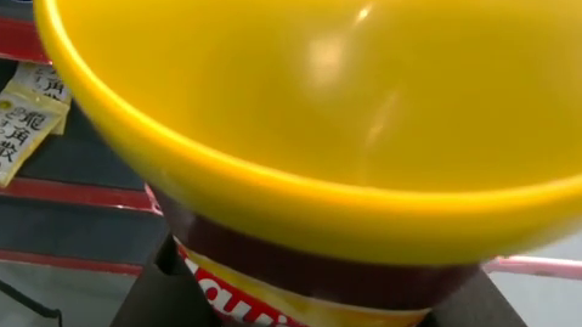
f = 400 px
How far off is the spot at (60, 174) from whoever took this picture? -> approximately 72.2 cm
Please estimate how far the spot at (15, 243) lies from the spot at (566, 288). -> approximately 175.6 cm
Let me know whether the spot at (51, 272) is farther from the camera than 70 cm. -> yep
